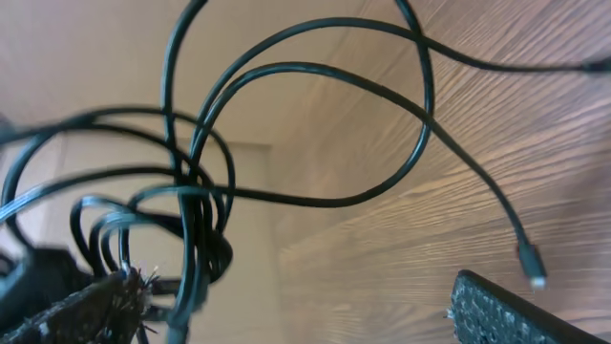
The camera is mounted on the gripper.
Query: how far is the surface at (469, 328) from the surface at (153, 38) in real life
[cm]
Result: About 72.0 cm.
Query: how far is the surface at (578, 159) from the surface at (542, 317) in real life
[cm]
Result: About 28.7 cm.
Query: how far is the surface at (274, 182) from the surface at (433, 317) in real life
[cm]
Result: About 75.5 cm.
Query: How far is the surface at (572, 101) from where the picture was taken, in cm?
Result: About 27.7 cm.
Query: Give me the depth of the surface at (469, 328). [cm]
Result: About 8.6 cm.
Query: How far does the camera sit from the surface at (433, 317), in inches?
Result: About 16.6 in.
